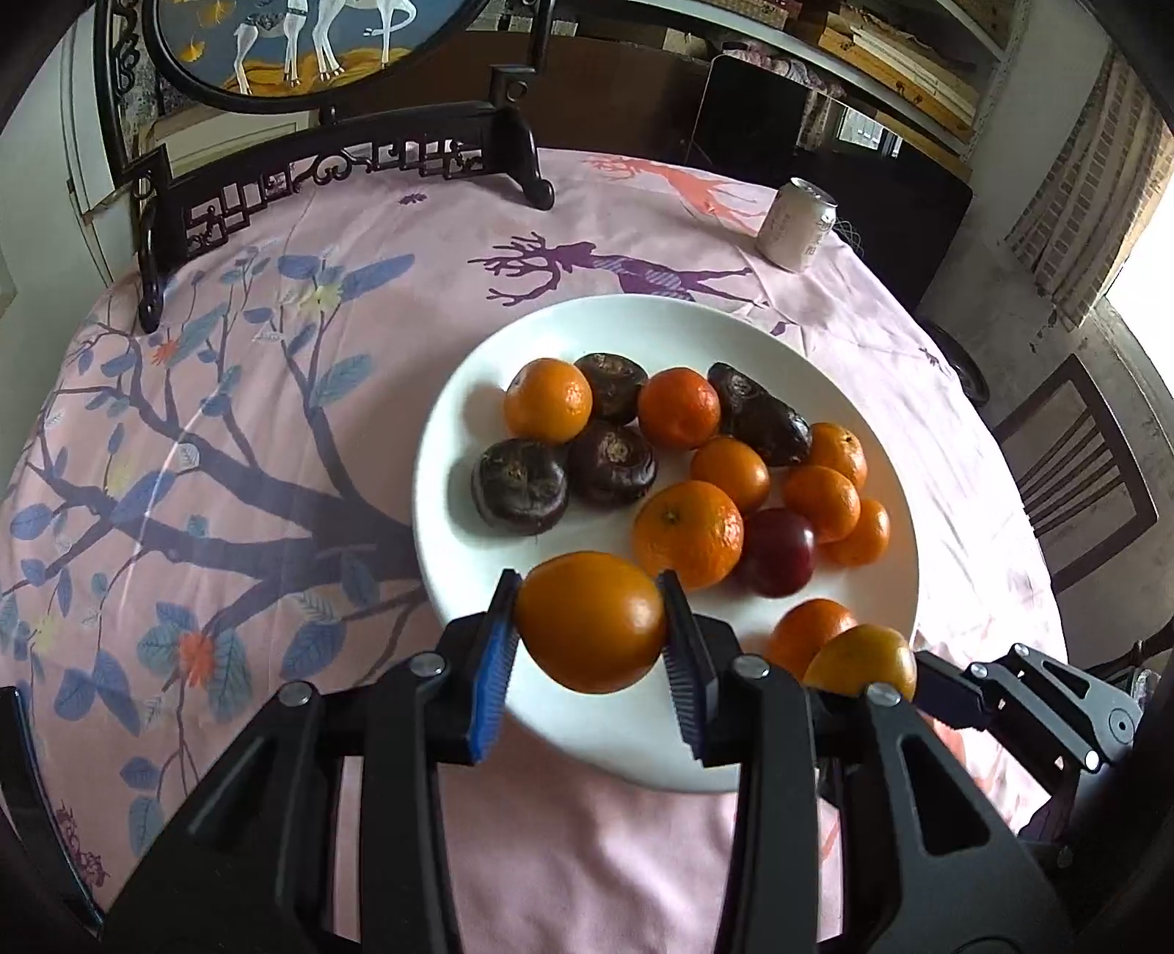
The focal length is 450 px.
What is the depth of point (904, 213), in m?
0.94
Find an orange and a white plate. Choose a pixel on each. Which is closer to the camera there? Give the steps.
Orange: at (591, 624), depth ≈ 9.3 cm
White plate: at (807, 385), depth ≈ 25.5 cm
Comparison: 9.3 < 25.5
Closer: orange
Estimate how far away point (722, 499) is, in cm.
17.1
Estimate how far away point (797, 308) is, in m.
0.34
